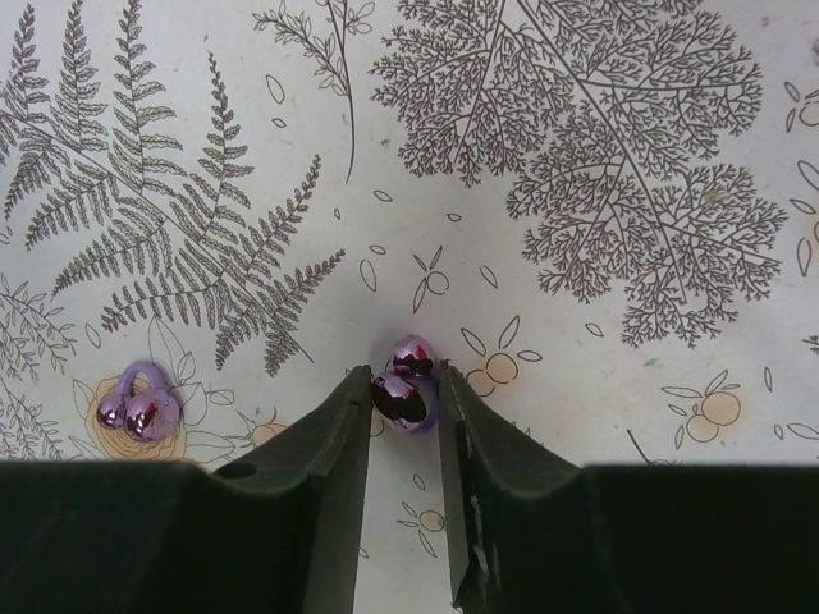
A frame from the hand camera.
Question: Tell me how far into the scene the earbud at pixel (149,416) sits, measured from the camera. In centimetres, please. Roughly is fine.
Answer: Roughly 16 cm.

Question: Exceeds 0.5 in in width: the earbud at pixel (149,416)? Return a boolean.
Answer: true

